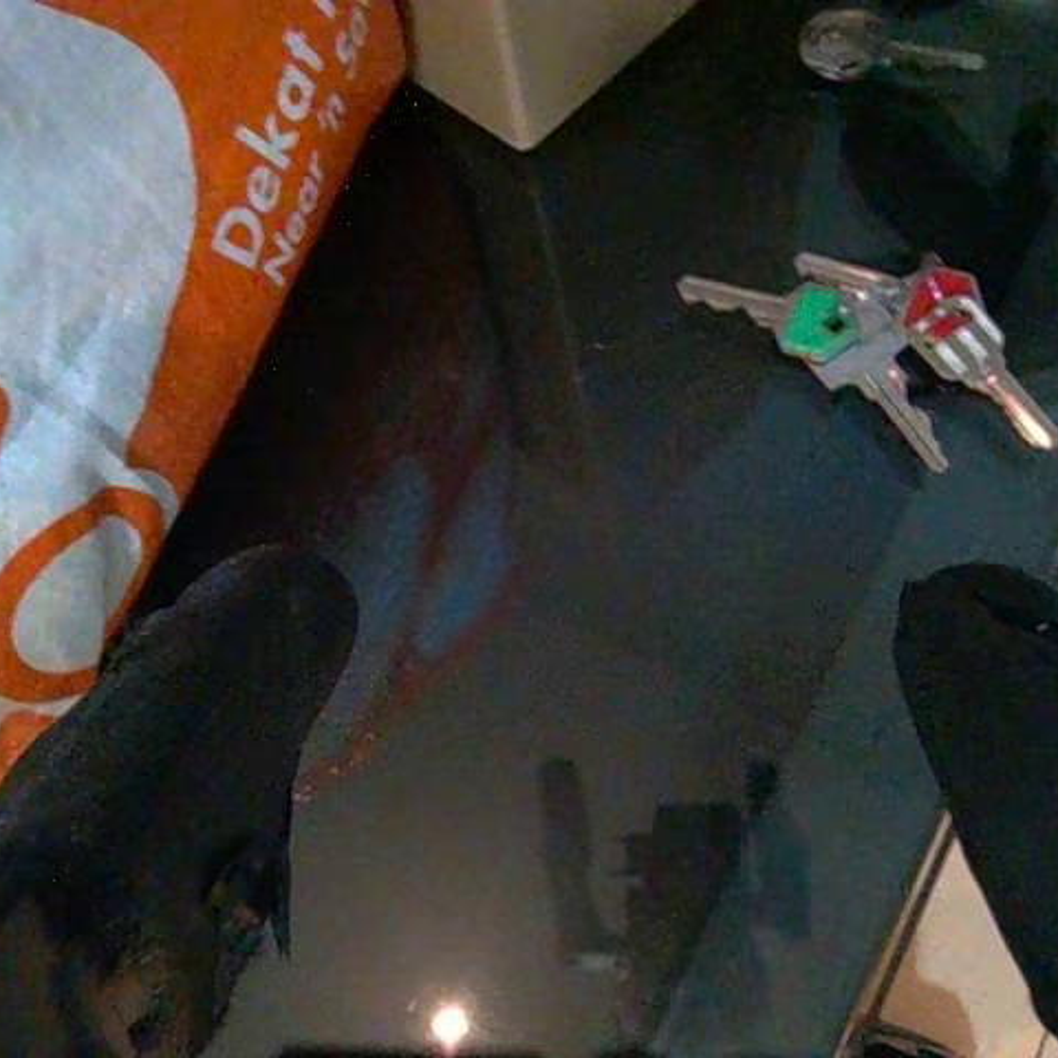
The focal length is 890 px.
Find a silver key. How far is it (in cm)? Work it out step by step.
Location: (966, 358)
Opposite edges: (934, 309), (1050, 448)
Size in pixels = √((1050 − 934)² + (448 − 309)²) = 181 px
Physical size ≈ 4.7 cm
Depth = focal length × physical size ÷ size in pixels = 890 × 4.7 ÷ 181 = 23.1 cm
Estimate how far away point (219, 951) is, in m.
0.070
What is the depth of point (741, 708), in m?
0.231
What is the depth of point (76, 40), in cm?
16.3
